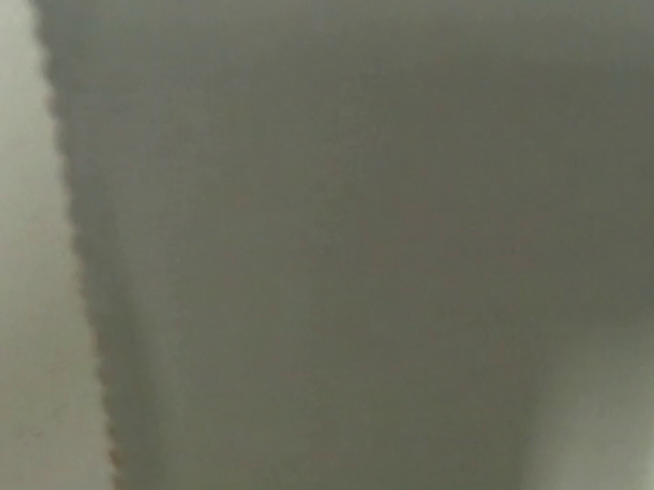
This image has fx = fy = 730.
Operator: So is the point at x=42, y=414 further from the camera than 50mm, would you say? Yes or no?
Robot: Yes.
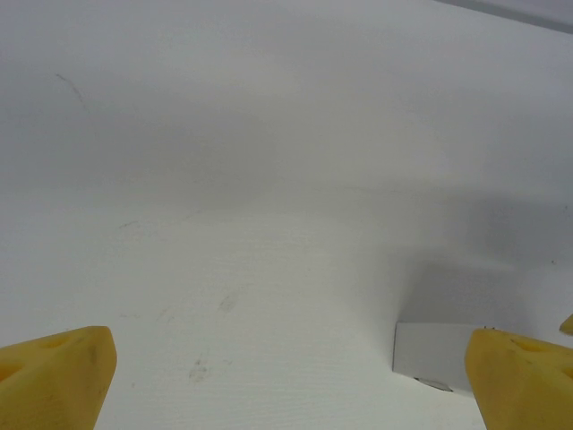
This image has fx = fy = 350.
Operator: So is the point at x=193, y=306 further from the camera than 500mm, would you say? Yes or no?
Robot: No.
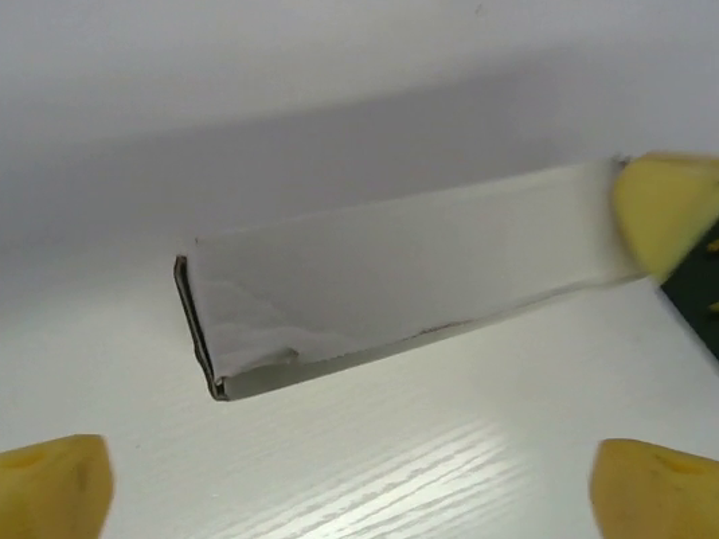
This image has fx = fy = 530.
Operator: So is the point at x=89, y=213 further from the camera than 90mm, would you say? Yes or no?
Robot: Yes.
